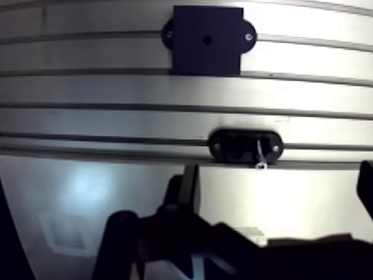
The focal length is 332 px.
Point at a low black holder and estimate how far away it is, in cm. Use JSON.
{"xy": [243, 146], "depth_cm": 45.0}
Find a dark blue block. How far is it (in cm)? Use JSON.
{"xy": [207, 39], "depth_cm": 34.4}
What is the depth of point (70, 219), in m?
0.50
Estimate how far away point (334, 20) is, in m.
0.40
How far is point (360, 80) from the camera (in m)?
0.43
